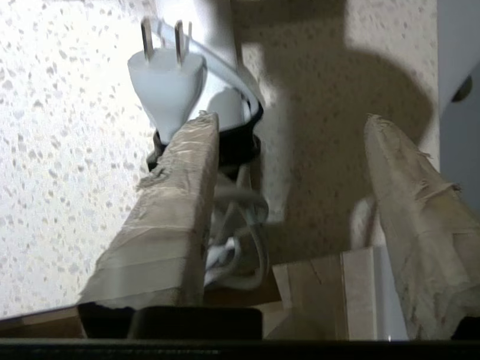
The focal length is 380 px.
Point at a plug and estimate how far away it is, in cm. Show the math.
Position in the image: (166, 70)
Endpoints: (135, 92), (202, 56)
Size in the image = sqrt((202 - 135)^2 + (92 - 56)^2) = 76 px
True size: about 3.1 cm
Depth = focal length * true size / size in the image = 380 * 3.1 / 76 = 15.5 cm
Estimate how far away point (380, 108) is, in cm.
23.2
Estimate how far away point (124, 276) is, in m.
0.072
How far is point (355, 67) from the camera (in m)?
0.224
